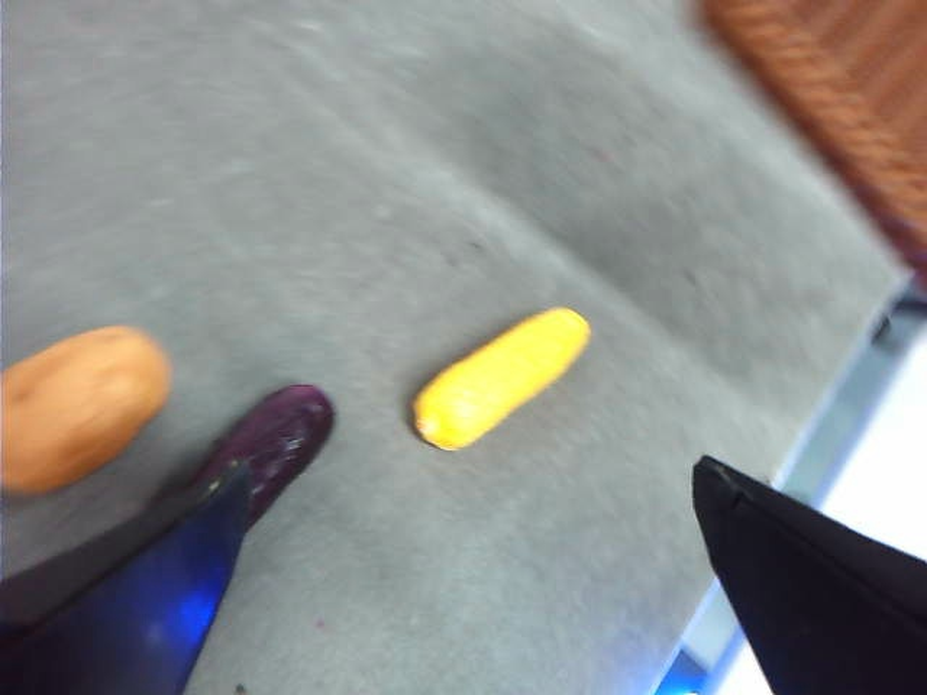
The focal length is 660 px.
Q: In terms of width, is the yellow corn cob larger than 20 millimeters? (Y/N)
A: Y
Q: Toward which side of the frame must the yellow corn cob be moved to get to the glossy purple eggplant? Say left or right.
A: left
